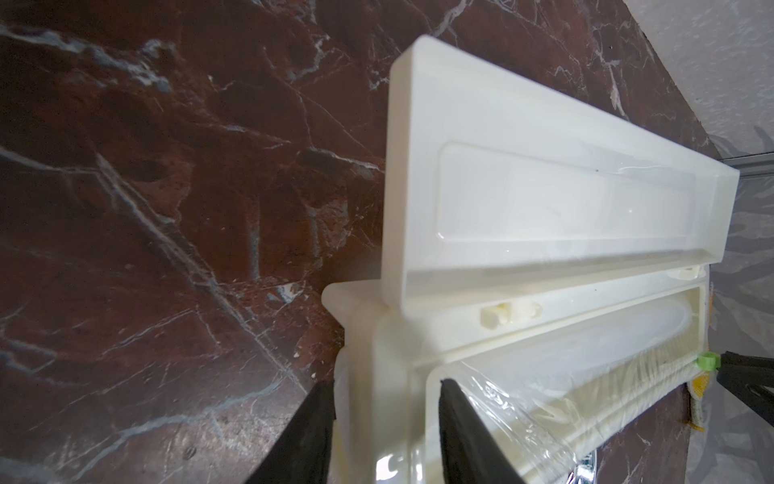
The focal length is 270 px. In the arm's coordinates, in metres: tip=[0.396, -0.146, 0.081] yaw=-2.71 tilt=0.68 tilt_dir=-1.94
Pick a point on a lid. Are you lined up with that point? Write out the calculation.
Lid: at (536, 195)
Where the gripper would land, going straight down: (385, 394)
Error right in the picture ≈ 0.058 m
Error up in the picture ≈ 0.067 m
Picture right, in the arm's axes = (cos(yaw), sin(yaw)) = (cos(-2.71), sin(-2.71)) = (-0.908, -0.418)
Picture up, in the arm's axes = (-sin(yaw), cos(yaw)) = (0.418, -0.908)
Move = error right * picture right + error up * picture up = 0.058 * (-0.908, -0.418) + 0.067 * (0.418, -0.908) = (-0.025, -0.085) m
Goal = tip + move = (0.396, -0.146) + (-0.025, -0.085) = (0.371, -0.231) m
Length of the move = sqrt((-0.025)^2 + (-0.085)^2) = 0.089 m
Lined up (within 0.02 m)? 0.089 >= 0.02, so no
